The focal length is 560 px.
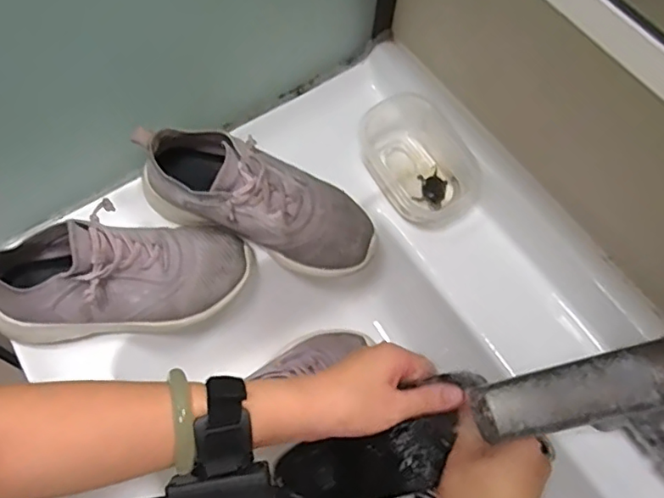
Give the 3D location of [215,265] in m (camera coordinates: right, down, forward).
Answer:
(-0.104, 0.015, 0.490)

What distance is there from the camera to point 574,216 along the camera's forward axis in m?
0.583

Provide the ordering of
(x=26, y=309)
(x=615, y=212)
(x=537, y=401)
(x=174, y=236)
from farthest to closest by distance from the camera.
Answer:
1. (x=615, y=212)
2. (x=174, y=236)
3. (x=26, y=309)
4. (x=537, y=401)

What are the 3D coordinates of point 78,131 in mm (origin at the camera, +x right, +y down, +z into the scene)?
(-251, -117, 537)

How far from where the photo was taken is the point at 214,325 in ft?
1.851

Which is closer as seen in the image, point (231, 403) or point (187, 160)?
point (231, 403)

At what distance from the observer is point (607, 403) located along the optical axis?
339 mm

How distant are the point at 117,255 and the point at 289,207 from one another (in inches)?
6.16

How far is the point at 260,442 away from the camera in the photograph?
35.5 centimetres

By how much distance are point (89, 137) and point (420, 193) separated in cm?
33.4

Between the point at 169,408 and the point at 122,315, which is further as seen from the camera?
the point at 122,315

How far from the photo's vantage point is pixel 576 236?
1.895 feet

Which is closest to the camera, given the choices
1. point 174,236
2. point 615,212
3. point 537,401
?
point 537,401

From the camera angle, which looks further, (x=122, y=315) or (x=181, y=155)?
(x=181, y=155)

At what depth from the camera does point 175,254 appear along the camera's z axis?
484 millimetres

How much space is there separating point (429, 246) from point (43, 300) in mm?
362

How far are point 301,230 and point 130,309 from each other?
0.166m

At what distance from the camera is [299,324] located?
2.134 feet

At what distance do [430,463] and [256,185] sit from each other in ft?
0.842

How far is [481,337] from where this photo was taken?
56.1 centimetres

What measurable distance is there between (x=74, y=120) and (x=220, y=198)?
186 millimetres

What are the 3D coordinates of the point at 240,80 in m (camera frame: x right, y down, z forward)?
(-0.094, -0.170, 0.569)

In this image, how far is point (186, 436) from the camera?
1.112 feet
